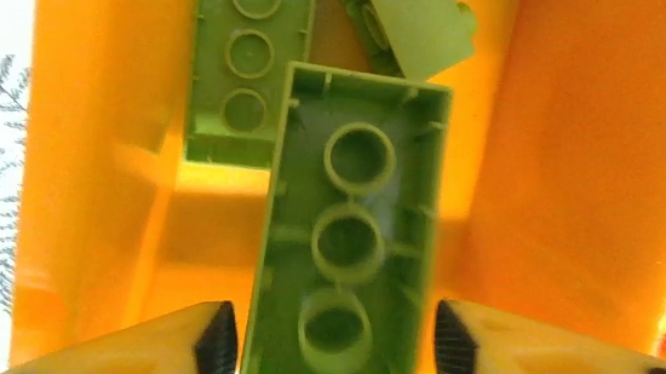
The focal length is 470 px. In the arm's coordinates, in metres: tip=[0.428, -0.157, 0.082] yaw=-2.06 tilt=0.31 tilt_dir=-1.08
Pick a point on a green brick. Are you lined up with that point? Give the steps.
Green brick: pixel (348, 236)
Where the gripper would land: (326, 298)
Gap right in the image ≈ 0.006 m
Gap up in the image ≈ 0.011 m
Image right, in the arm's axes = (cos(yaw), sin(yaw)) = (cos(-2.06), sin(-2.06)) = (-0.470, -0.883)
Image up, in the arm's axes = (-sin(yaw), cos(yaw)) = (0.883, -0.470)
Move = gap right × image right + gap up × image up = 0.006 × (-0.470, -0.883) + 0.011 × (0.883, -0.470) = (0.007, -0.010) m
Goal = tip + move = (0.428, -0.157) + (0.007, -0.010) = (0.435, -0.167) m
Distance to move = √(0.007² + (-0.010)²) = 0.012 m
Lined up (within 0.02 m)? 0.012 < 0.02, so yes
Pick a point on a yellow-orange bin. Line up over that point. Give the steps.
Yellow-orange bin: pixel (589, 162)
Where the gripper would land: (326, 298)
Gap right in the image ≈ 0.064 m
Gap up in the image ≈ 0.026 m
Image right, in the arm's axes = (cos(yaw), sin(yaw)) = (cos(-2.06), sin(-2.06)) = (-0.470, -0.883)
Image up, in the arm's axes = (-sin(yaw), cos(yaw)) = (0.883, -0.470)
Move = gap right × image right + gap up × image up = 0.064 × (-0.470, -0.883) + 0.026 × (0.883, -0.470) = (-0.007, -0.069) m
Goal = tip + move = (0.428, -0.157) + (-0.007, -0.069) = (0.421, -0.226) m
Distance to move = √((-0.007)² + (-0.069)²) = 0.069 m
Lined up before the move (within 0.02 m)? 0.069 ≥ 0.02, so no
